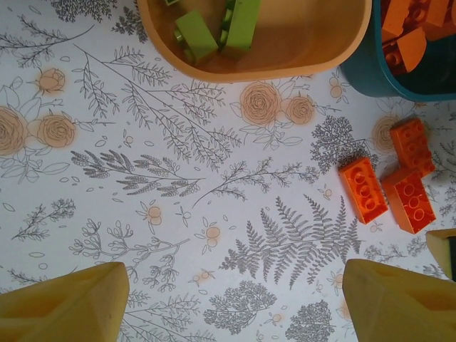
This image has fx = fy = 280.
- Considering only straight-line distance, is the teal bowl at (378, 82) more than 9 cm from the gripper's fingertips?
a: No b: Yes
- b
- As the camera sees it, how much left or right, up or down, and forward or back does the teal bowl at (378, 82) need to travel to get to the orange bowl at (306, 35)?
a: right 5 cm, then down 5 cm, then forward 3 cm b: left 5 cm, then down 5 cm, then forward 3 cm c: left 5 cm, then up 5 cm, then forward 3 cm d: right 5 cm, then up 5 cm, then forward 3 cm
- c
